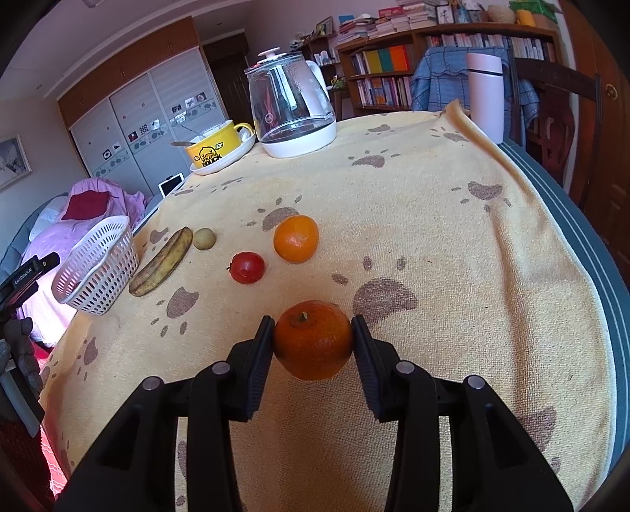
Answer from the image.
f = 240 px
In this image, the small brownish round fruit at pixel column 204, row 238 is behind the tomato at pixel column 246, row 267 by roughly 6.3 centimeters.
Seen from the camera, of the spot at column 488, row 351 and the spotted banana at pixel column 162, row 261 the further one is the spotted banana at pixel column 162, row 261.
When the spot at column 309, row 108 and the yellow paw-print cloth at pixel column 452, row 243 are compared by distance to the camera, the closer is the yellow paw-print cloth at pixel column 452, row 243.
In camera coordinates, the spot at column 210, row 179 has a depth of 47.3 centimeters.
A straight line from the spot at column 488, row 351 to the spotted banana at pixel column 162, row 261 would be 31.1 centimeters long.
